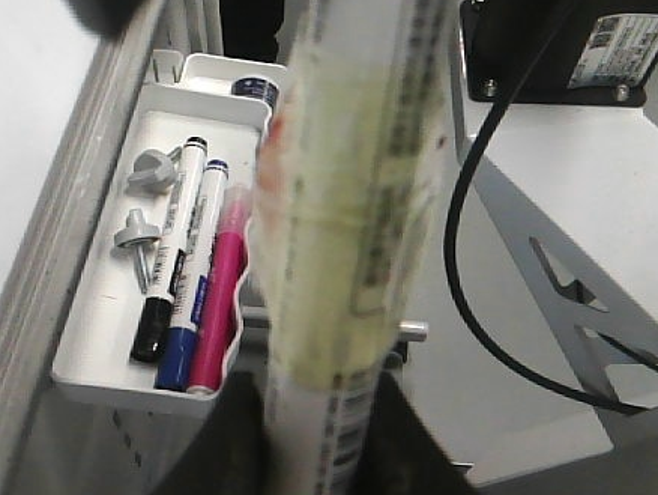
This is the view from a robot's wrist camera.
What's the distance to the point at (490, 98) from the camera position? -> 391 millimeters.
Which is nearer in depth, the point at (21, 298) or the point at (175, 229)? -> The point at (21, 298).
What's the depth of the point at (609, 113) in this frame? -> 403 millimeters.
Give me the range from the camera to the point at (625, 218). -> 400 millimeters.
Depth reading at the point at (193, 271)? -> 392 millimeters.
